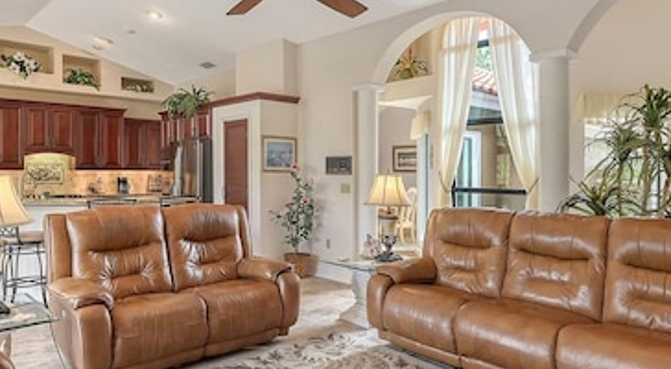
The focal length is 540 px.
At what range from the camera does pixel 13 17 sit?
7.04 meters

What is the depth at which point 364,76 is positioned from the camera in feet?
19.9

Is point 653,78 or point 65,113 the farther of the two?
point 65,113

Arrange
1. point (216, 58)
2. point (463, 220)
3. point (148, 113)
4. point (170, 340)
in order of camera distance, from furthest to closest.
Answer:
1. point (148, 113)
2. point (216, 58)
3. point (463, 220)
4. point (170, 340)

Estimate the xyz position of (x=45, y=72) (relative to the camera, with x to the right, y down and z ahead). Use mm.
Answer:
(-4936, -1901, 8891)

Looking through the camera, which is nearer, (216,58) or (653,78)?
(653,78)

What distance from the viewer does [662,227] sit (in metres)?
3.17

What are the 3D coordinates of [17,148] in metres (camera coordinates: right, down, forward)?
(-5.09, -0.58, 8.42)

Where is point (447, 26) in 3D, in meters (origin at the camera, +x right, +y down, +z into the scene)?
(1.41, -2.01, 6.76)

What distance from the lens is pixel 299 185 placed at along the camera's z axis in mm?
6805

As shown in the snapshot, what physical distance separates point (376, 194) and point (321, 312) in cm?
129

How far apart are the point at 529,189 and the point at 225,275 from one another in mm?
3570

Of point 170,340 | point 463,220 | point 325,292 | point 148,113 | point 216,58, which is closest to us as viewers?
point 170,340

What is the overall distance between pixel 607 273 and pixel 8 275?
5.59 m

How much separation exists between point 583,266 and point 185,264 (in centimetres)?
271

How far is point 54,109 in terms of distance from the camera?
28.7ft

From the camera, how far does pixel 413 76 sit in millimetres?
7670

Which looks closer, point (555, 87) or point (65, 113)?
point (555, 87)

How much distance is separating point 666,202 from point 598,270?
1.19 meters

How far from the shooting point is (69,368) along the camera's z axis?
11.5 feet

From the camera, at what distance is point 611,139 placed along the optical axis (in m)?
4.31

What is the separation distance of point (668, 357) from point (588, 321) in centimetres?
61

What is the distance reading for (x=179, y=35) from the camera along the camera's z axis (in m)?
7.42
